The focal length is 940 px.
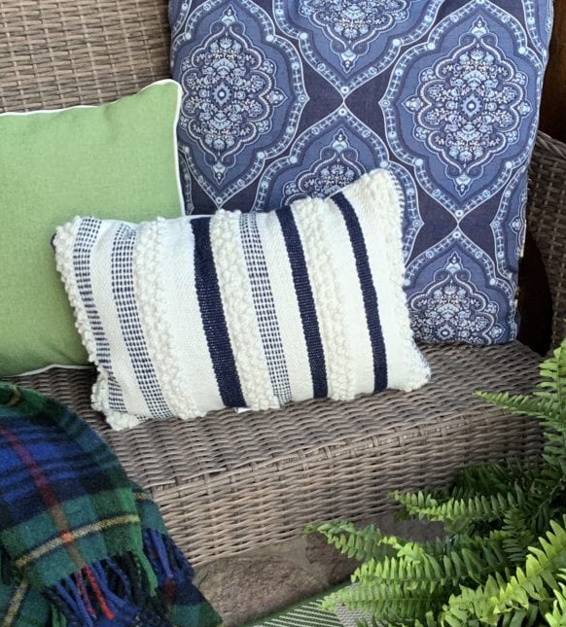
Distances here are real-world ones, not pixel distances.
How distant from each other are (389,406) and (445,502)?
0.56 feet

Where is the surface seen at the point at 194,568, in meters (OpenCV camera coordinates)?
(-0.12, 0.35, 1.30)

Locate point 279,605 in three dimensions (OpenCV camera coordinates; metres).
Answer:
(-0.01, 0.50, 1.59)

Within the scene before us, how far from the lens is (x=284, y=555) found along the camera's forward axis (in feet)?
5.49

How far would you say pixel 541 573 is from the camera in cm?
97

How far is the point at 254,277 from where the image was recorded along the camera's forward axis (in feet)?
4.04

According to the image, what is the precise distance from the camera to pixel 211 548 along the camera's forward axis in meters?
1.27

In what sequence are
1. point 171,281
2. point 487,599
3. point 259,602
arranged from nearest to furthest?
point 487,599 < point 171,281 < point 259,602

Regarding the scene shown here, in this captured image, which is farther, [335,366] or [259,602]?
[259,602]

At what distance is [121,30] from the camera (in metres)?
1.56

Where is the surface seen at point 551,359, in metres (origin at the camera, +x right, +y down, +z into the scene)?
(0.37, 0.06, 1.27)

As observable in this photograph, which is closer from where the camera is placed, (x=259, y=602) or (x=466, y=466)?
(x=466, y=466)

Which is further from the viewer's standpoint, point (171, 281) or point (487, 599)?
point (171, 281)

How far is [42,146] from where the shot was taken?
1375mm

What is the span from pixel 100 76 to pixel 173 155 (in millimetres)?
244

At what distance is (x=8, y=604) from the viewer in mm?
1139

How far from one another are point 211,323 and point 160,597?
1.19 ft

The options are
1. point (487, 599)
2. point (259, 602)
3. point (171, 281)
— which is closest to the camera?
point (487, 599)

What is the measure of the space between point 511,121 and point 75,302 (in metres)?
0.67

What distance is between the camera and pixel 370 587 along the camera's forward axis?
1109 millimetres

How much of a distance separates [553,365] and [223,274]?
439mm

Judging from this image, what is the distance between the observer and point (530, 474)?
49.3 inches

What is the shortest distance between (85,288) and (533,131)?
69cm
